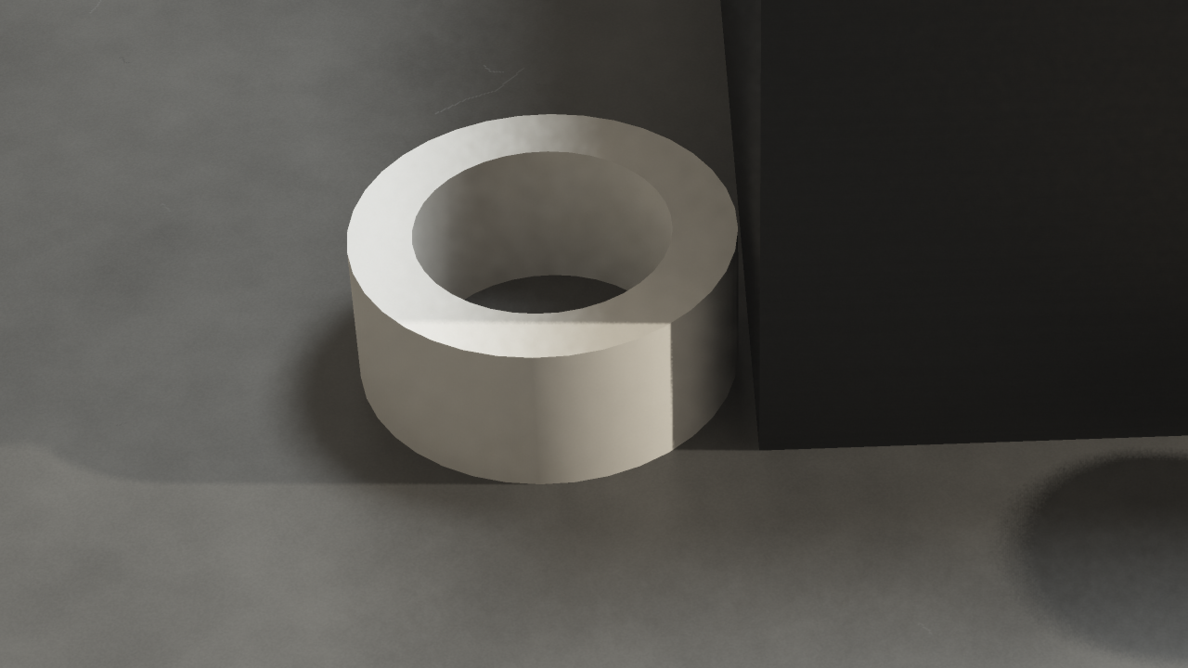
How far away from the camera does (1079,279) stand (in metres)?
0.826

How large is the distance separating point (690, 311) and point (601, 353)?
0.030m

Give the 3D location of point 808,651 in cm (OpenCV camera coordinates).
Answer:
(5.8, 8.6, 80.4)

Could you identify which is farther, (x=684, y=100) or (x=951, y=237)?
(x=684, y=100)

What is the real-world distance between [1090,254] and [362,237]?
0.688 ft

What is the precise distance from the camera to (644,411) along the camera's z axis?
0.850m

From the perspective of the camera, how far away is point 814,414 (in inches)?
33.71

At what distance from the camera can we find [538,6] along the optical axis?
1.043m

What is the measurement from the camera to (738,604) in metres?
0.818

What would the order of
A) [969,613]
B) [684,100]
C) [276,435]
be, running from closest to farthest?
[969,613] < [276,435] < [684,100]

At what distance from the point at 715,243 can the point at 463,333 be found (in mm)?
81

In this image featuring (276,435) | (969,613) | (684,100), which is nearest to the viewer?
(969,613)

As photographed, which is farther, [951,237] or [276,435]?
[276,435]

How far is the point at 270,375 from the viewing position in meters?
0.898

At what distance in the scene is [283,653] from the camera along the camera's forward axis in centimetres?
81.0

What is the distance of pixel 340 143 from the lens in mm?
986

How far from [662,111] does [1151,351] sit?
21.7 cm

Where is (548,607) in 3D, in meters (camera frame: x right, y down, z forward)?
(-0.012, 0.075, 0.820)

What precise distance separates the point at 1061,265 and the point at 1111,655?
4.24 inches

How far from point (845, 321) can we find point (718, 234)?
0.173 feet

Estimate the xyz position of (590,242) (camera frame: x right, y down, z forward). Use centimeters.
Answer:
(-0.1, -2.8, 91.8)

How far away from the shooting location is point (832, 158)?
0.797 m
